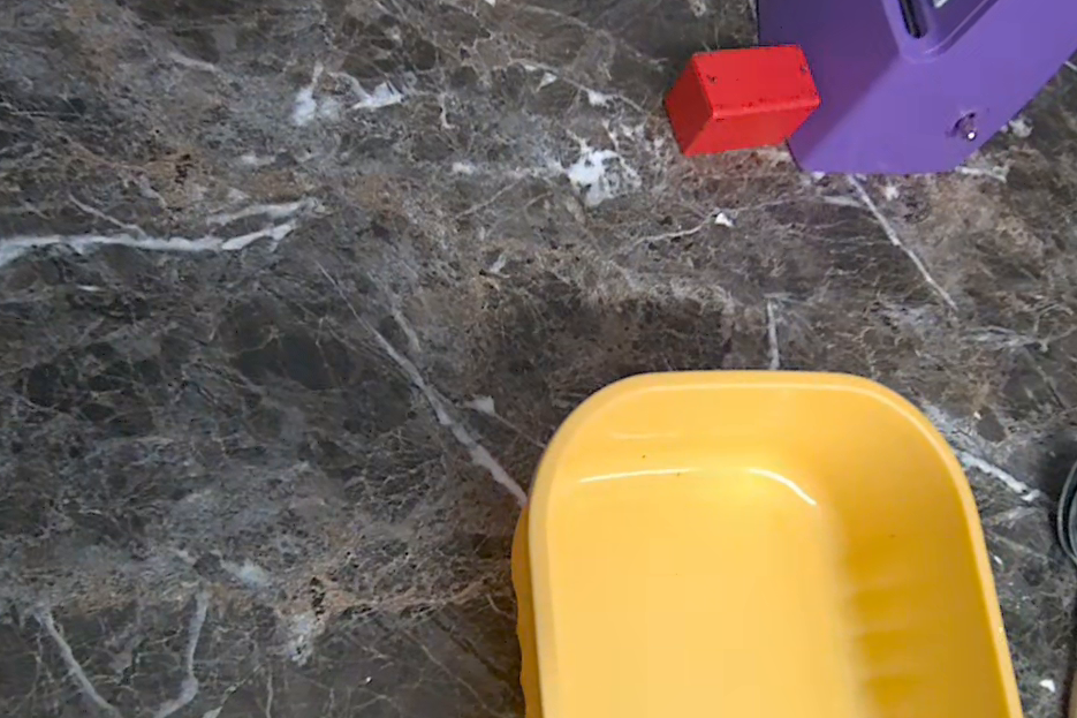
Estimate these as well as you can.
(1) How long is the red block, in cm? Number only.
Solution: 6.6
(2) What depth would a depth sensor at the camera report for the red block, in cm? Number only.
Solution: 32.8
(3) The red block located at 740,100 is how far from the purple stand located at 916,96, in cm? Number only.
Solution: 7.7
